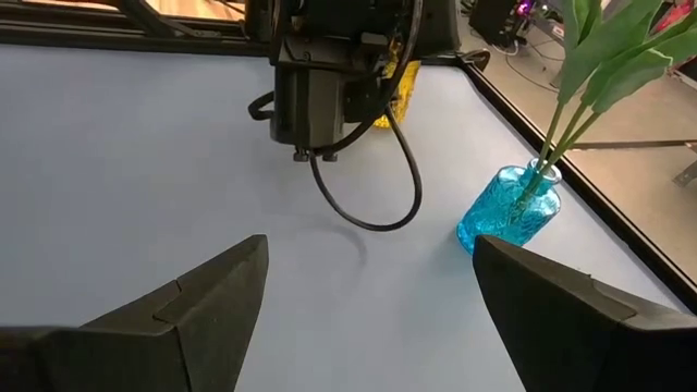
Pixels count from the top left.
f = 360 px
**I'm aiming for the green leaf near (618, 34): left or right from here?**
right

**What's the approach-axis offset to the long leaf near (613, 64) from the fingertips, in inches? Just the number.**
4.1

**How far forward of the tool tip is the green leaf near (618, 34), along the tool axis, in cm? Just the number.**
10.2

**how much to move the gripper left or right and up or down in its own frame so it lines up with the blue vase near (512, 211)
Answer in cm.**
13.7 to the right, then 7.1 down

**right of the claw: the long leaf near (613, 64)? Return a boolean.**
True

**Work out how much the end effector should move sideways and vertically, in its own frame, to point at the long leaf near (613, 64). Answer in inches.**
5.2 to the right, then 2.1 up

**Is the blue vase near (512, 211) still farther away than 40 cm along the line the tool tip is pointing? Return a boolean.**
False

